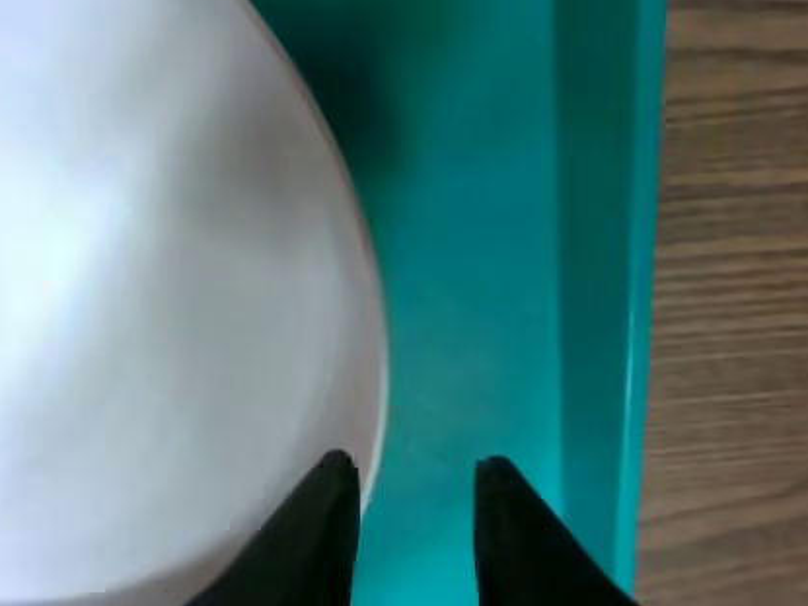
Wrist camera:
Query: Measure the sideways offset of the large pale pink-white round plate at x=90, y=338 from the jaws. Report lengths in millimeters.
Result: left 72 mm
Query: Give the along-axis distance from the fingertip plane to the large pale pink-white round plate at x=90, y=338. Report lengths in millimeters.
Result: ~45 mm
